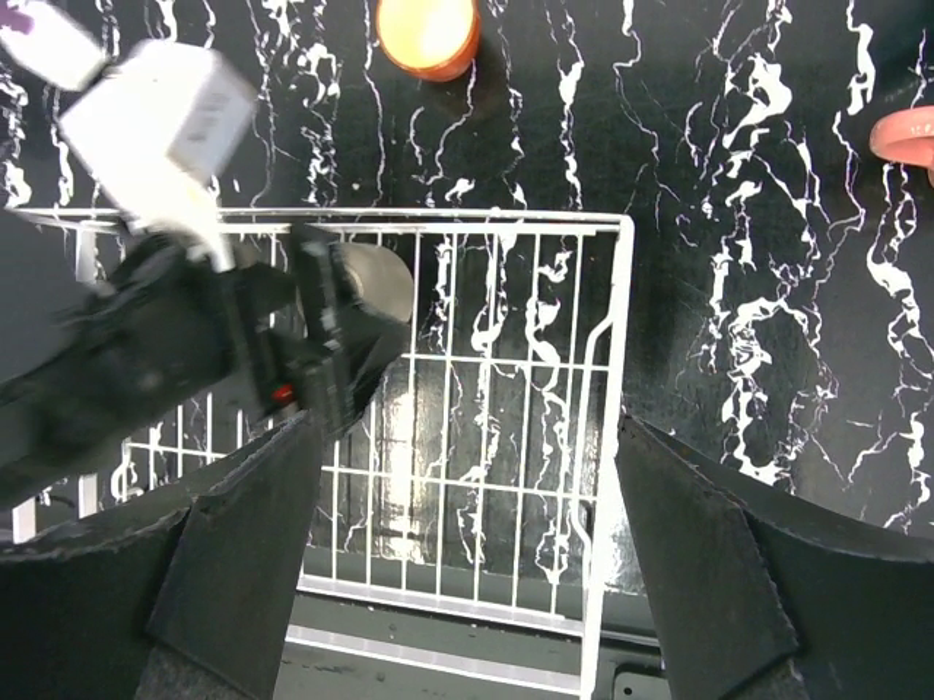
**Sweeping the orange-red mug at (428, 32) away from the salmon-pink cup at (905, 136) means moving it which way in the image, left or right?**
left

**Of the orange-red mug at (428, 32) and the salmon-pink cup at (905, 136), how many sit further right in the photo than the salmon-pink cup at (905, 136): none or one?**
none

